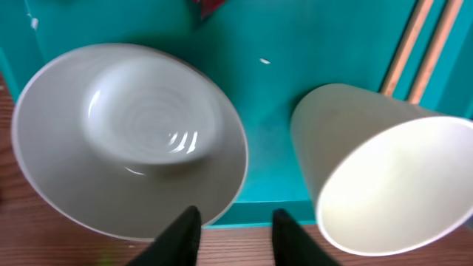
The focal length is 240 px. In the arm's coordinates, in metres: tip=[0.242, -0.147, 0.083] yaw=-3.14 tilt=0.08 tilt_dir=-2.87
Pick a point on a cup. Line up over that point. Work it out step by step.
Cup: pixel (385, 151)
Going straight down, the gripper lands at: (228, 144)
Offset right in the picture ≈ 0.090 m
Offset up in the picture ≈ 0.004 m
Picture right, in the arm's axes = (cos(yaw), sin(yaw)) = (cos(-3.14), sin(-3.14)) = (-1.000, -0.002)
Picture up, in the arm's axes = (-sin(yaw), cos(yaw)) = (0.002, -1.000)
Move = offset right × picture right + offset up × picture up = 0.090 × (-1.000, -0.002) + 0.004 × (0.002, -1.000) = (-0.090, -0.004) m
Target = tip + move = (0.242, -0.147) + (-0.090, -0.004) = (0.152, -0.151) m
Distance to move = √((-0.090)² + (-0.004)²) = 0.090 m
Already lined up (within 0.02 m)? 0.090 ≥ 0.02, so no
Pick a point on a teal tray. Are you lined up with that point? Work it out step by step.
Teal tray: pixel (275, 47)
Going straight down, the gripper lands at: (228, 144)
Offset right in the picture ≈ 0.030 m
Offset up in the picture ≈ 0.057 m
Picture right, in the arm's axes = (cos(yaw), sin(yaw)) = (cos(-3.14), sin(-3.14)) = (-1.000, -0.002)
Picture up, in the arm's axes = (-sin(yaw), cos(yaw)) = (0.002, -1.000)
Move = offset right × picture right + offset up × picture up = 0.030 × (-1.000, -0.002) + 0.057 × (0.002, -1.000) = (-0.030, -0.057) m
Target = tip + move = (0.242, -0.147) + (-0.030, -0.057) = (0.212, -0.204) m
Distance to move = √((-0.030)² + (-0.057)²) = 0.064 m
Lined up (within 0.02 m)? 0.064 ≥ 0.02, so no
